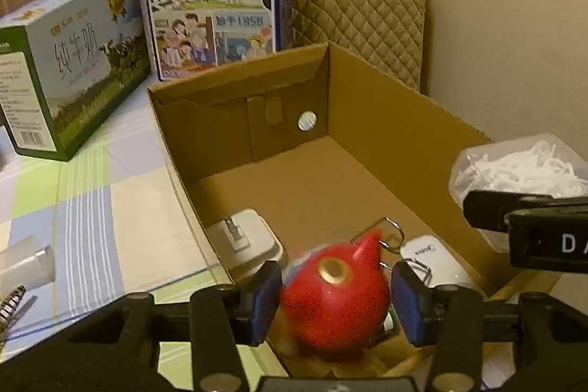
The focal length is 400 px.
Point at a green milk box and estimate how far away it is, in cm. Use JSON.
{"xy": [60, 64], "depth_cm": 40.2}
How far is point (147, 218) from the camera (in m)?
0.382
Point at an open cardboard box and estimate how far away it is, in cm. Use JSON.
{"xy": [396, 115], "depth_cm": 37.3}
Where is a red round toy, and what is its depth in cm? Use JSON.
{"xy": [334, 300], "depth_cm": 12.4}
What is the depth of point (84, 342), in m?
0.069
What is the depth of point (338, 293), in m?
0.125
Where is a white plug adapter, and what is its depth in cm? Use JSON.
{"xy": [242, 241], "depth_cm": 32.2}
